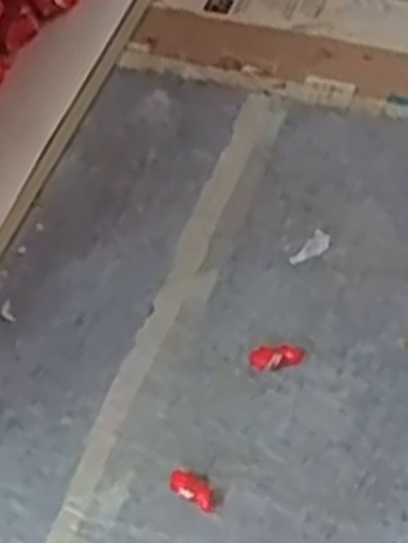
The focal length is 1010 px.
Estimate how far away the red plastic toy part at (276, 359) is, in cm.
38.2
